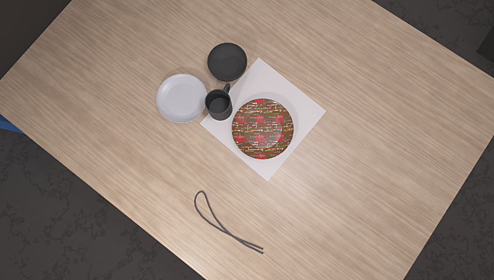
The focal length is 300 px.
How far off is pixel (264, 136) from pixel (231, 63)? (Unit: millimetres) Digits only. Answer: 280
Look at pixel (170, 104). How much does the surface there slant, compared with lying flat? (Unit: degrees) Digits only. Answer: 0
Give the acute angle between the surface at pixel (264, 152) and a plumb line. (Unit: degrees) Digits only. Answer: 69
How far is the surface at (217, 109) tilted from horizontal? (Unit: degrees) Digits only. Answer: 0
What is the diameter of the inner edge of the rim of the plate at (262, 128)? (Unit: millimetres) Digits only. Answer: 201
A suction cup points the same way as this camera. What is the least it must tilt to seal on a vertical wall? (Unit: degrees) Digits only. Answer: 81
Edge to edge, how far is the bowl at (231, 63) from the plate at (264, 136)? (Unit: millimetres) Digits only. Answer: 84
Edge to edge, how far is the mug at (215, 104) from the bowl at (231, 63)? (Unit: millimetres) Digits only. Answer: 13
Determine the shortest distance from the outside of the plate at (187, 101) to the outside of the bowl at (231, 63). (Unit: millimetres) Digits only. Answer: 44
